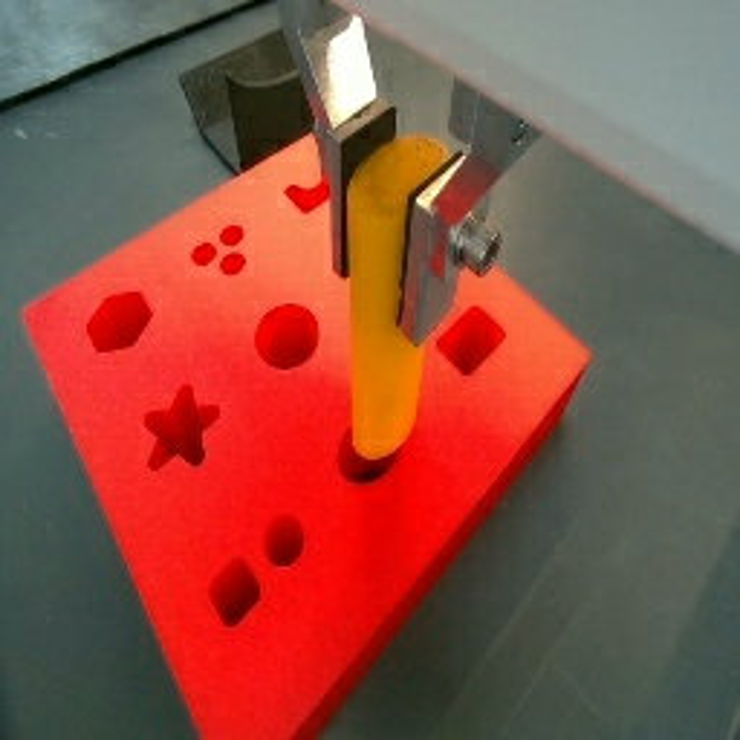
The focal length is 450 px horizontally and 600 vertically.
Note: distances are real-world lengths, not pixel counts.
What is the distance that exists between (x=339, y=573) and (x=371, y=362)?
75 mm

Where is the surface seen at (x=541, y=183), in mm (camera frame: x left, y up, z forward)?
(-160, 126, 399)

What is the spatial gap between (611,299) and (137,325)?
1.084ft

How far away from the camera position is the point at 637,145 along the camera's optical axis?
63 millimetres

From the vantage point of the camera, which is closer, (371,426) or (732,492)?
(371,426)

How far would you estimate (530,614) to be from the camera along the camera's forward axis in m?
0.232

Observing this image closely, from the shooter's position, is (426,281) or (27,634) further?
(27,634)

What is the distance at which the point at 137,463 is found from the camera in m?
0.212

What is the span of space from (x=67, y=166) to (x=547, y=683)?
470 mm

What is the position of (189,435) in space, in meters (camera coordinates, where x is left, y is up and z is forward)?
(0.092, -0.025, 0.243)

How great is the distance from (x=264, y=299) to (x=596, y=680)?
0.746 feet

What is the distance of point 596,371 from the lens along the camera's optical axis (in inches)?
11.98

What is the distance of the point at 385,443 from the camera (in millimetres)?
192

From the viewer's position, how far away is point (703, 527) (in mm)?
254

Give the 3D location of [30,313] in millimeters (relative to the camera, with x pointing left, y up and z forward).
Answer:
(188, 25, 255)

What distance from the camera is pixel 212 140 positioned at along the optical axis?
0.412m

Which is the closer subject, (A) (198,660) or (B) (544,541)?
(A) (198,660)

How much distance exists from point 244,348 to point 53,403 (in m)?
0.141

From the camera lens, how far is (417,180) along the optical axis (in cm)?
12.9

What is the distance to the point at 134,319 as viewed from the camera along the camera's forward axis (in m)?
0.274

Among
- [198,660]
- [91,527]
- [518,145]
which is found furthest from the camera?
[91,527]

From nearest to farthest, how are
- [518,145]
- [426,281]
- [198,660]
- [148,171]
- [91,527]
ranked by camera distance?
[518,145]
[426,281]
[198,660]
[91,527]
[148,171]
